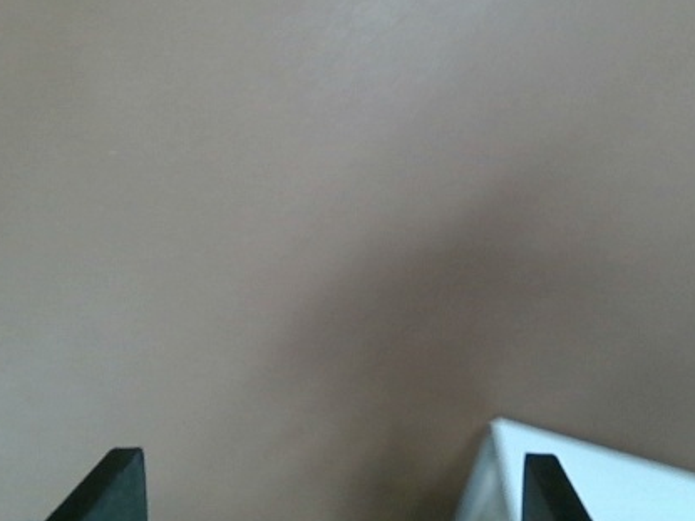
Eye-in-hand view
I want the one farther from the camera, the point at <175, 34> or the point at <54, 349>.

point at <54, 349>

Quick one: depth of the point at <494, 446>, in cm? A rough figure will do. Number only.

48

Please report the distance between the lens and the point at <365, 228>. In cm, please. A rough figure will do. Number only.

45

